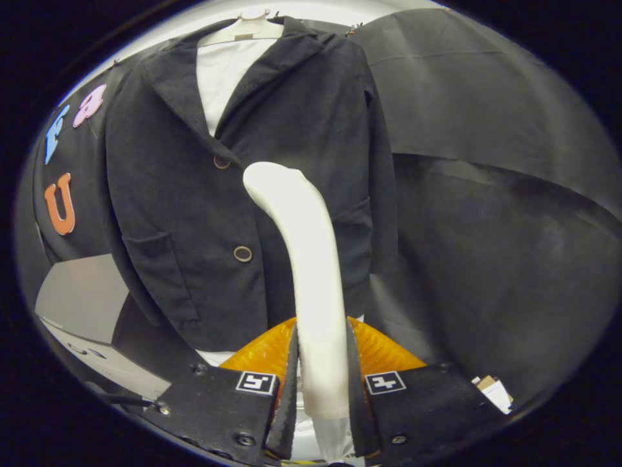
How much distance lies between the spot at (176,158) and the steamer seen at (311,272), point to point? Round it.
0.20 metres
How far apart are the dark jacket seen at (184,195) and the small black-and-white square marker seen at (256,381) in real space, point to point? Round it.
0.21 metres
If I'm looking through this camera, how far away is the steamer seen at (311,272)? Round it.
0.12 metres
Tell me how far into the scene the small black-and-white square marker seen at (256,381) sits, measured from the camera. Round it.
0.06 metres
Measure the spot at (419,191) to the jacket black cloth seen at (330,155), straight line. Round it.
0.37 metres
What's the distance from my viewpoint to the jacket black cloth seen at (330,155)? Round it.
0.24 metres
